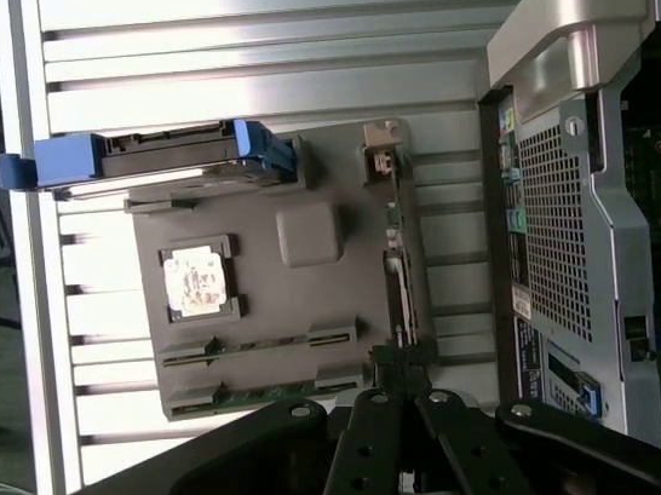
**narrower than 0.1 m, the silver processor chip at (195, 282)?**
Yes.

